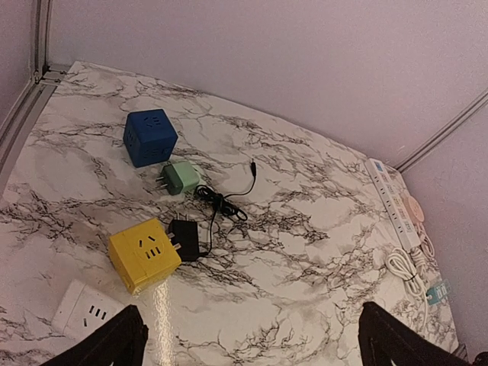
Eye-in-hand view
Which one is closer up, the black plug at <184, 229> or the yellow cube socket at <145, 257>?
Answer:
yellow cube socket
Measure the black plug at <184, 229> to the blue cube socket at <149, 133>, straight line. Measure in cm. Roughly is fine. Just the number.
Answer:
14
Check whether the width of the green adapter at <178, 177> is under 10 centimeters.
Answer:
Yes
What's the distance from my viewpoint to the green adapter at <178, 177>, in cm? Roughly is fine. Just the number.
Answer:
36
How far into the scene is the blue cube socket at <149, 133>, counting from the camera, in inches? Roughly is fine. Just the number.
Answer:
13
